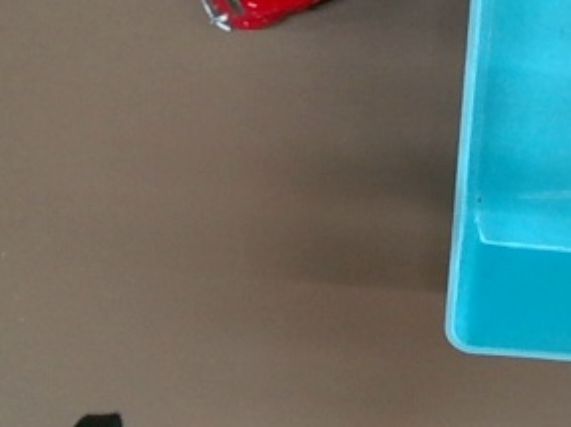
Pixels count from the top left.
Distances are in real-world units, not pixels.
Distance between the spot at pixel x=345, y=44 and the spot at pixel x=191, y=201 please
Round it.
14 cm

the depth at the spot at pixel x=307, y=108? Round it.
46 cm

What's the distance from my viewpoint to the spot at pixel x=444, y=388? Round it.
52 cm

What is the direct line distance between the spot at pixel x=16, y=304 and the spot at pixel x=307, y=108? Round it.
26 cm

How far off is the spot at pixel x=446, y=380 from whoever took this picture? Round it.
52 cm

Tell me which of the spot at pixel x=16, y=304 and the spot at pixel x=345, y=44 is more distant from the lens.
the spot at pixel x=16, y=304

In this picture, how far from the camera is the spot at pixel x=176, y=324? Round it.
55 cm

